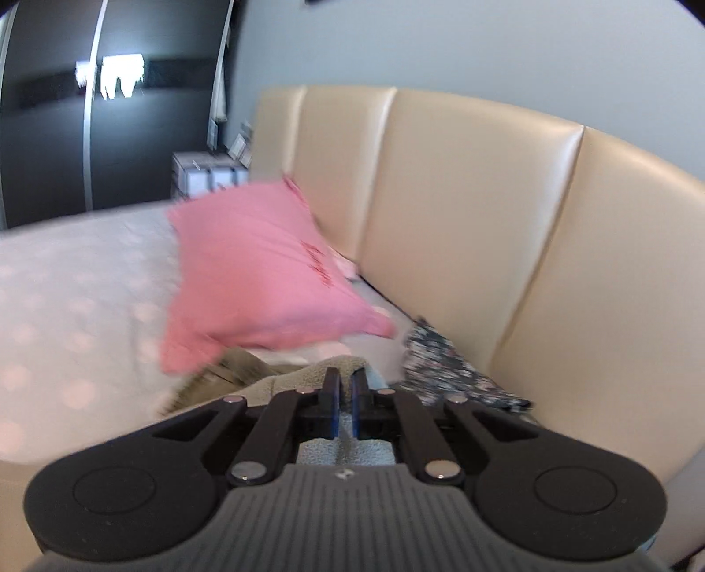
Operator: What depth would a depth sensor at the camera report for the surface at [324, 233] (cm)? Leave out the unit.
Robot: 103.0
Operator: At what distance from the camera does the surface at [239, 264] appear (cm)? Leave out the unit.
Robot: 68.1
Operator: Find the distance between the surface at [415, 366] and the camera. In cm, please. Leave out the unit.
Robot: 53.7
